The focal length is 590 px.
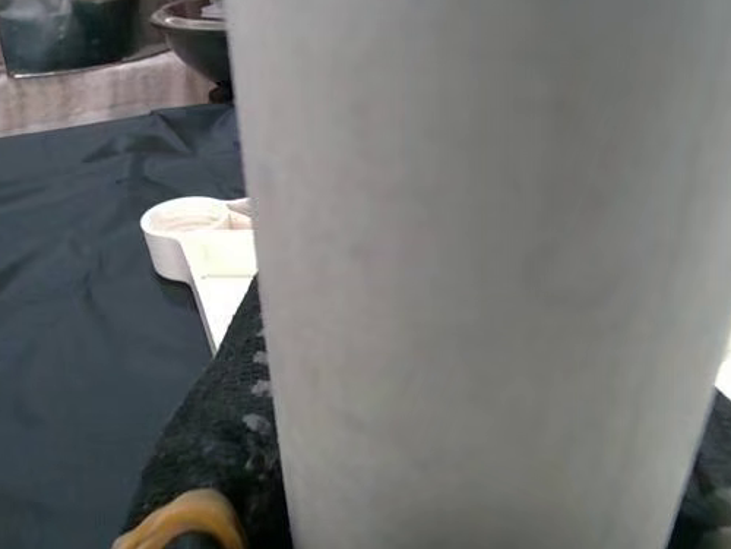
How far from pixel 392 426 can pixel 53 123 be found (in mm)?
995

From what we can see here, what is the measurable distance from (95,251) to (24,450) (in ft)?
0.55

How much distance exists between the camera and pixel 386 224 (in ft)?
0.15

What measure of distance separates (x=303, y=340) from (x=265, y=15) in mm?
29

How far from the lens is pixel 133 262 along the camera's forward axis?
38.5 centimetres

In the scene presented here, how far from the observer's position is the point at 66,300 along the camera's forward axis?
0.35 meters

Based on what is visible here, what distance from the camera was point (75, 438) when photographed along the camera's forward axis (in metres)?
0.27

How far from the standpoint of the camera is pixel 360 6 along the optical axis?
4.1 centimetres

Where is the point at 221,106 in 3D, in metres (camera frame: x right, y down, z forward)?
(-0.167, -0.195, 0.674)

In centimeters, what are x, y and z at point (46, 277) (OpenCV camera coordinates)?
(-20.1, 0.2, 37.3)

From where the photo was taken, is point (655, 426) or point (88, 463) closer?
point (655, 426)

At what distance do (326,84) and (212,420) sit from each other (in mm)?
38

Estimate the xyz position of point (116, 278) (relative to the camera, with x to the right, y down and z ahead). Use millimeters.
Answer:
(-155, 3, 370)

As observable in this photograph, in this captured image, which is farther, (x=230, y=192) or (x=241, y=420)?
(x=230, y=192)

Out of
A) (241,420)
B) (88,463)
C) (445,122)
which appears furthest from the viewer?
(88,463)

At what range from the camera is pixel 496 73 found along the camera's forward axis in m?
0.04

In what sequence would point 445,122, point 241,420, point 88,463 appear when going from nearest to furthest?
point 445,122
point 241,420
point 88,463

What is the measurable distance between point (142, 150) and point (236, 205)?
0.785 feet

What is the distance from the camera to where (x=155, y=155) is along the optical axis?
1.789ft

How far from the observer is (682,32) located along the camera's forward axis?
0.128 ft

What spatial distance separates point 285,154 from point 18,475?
0.26 metres

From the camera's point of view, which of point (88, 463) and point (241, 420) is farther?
point (88, 463)

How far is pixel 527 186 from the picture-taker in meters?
0.04
